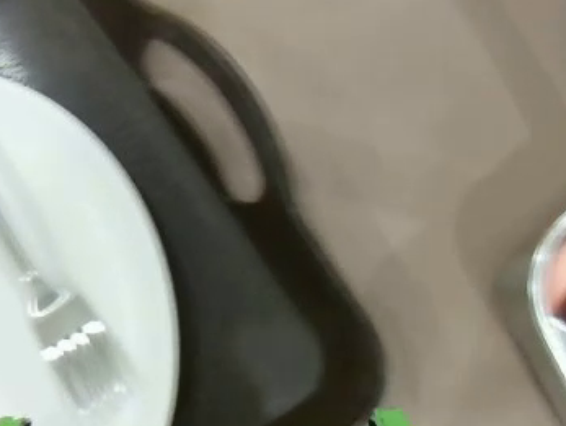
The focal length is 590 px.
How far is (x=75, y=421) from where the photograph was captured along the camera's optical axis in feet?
0.740

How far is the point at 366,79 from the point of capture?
272 mm

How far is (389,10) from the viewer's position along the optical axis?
0.278 m

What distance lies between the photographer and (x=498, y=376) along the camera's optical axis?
0.848ft

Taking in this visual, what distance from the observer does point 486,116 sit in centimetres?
27.4

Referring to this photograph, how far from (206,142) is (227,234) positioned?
0.042m

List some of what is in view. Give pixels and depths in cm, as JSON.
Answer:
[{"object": "fork", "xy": [25, 279], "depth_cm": 22.8}]

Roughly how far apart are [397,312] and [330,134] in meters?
0.084

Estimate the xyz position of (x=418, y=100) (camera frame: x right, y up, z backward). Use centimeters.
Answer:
(6.4, 5.3, -27.2)

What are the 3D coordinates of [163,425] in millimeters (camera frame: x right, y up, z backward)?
(-46, -84, -220)

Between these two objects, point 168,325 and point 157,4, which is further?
point 157,4

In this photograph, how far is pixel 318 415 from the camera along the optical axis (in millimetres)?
236

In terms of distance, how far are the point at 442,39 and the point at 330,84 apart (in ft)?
0.207

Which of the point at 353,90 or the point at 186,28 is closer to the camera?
the point at 186,28

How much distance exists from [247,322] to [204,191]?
59 mm

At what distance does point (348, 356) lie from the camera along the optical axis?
23.7 centimetres

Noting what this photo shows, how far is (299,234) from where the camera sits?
232 mm
